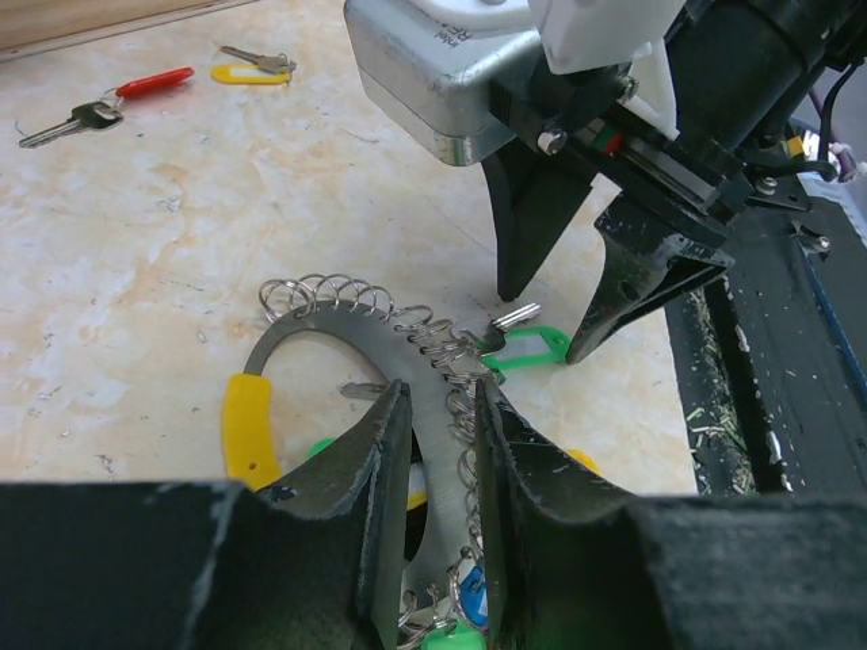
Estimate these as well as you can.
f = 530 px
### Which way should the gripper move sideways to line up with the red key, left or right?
left

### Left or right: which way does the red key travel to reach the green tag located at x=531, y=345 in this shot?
right

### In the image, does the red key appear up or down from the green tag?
up

